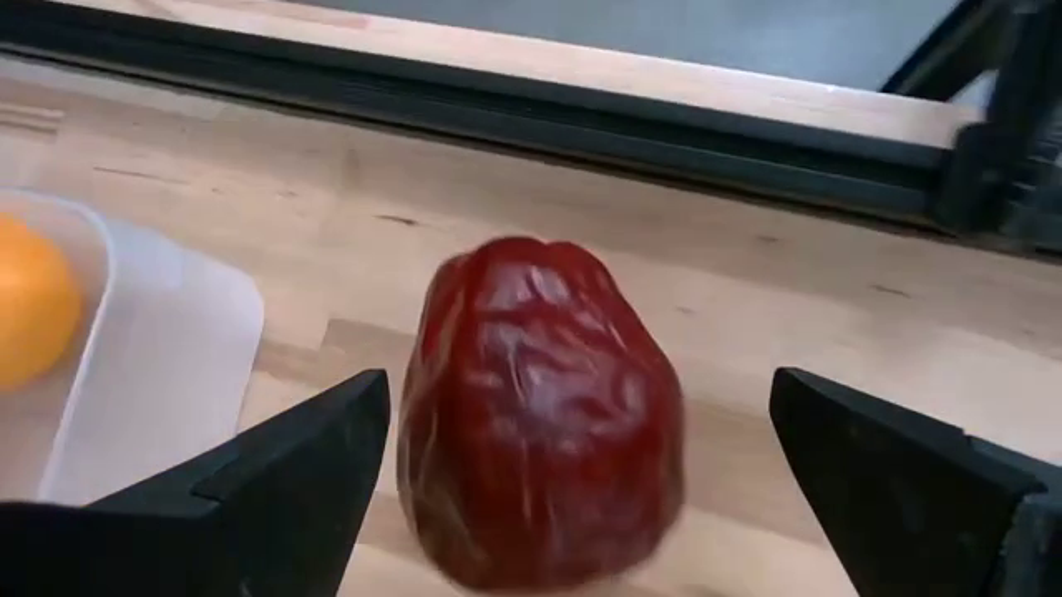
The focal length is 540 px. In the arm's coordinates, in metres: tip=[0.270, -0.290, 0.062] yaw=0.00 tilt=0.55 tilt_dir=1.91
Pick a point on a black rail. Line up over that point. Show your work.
Black rail: at (498, 125)
Where the gripper would land: (594, 392)
Gap right in the image: about -0.037 m
Gap up in the image: about 0.089 m
Image right, in the arm's axes = (cos(yaw), sin(yaw)) = (cos(0.00), sin(0.00)) = (1.000, 0.000)
Image up, in the arm's axes = (-sin(yaw), cos(yaw)) = (0.000, 1.000)
Move = gap right * image right + gap up * image up = -0.037 * (1.000, 0.000) + 0.089 * (0.000, 1.000) = (-0.037, 0.089) m
Target = tip + move = (0.270, -0.290) + (-0.037, 0.089) = (0.233, -0.201) m
Length of the move = sqrt((-0.037)^2 + 0.089^2) = 0.096 m
Lined up already (within 0.02 m)? 0.096 >= 0.02, so no
